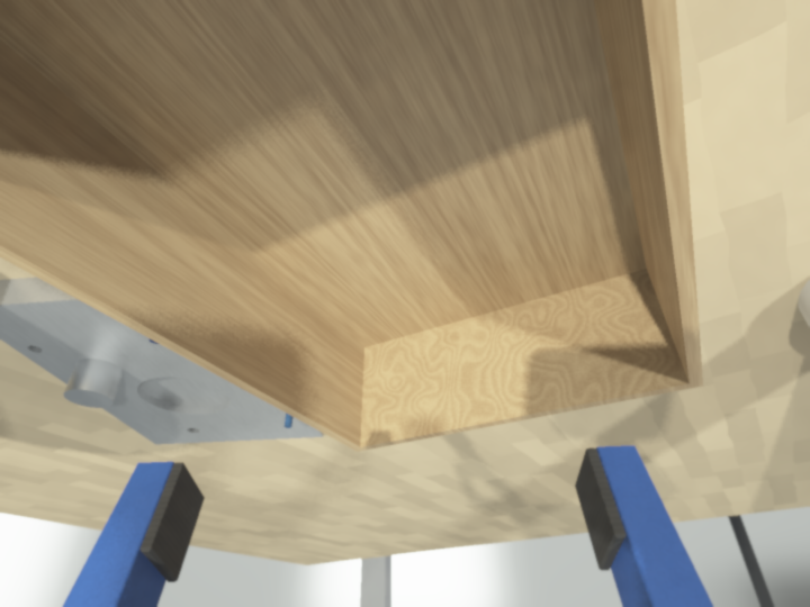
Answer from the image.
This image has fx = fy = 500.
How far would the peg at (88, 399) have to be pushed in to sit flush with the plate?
~2 cm
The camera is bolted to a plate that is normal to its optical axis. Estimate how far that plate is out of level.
~55 degrees
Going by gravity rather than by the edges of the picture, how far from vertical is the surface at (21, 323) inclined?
~90 degrees
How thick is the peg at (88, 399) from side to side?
~2 cm
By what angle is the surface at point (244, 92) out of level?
~0 degrees
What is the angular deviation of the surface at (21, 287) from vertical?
~0 degrees
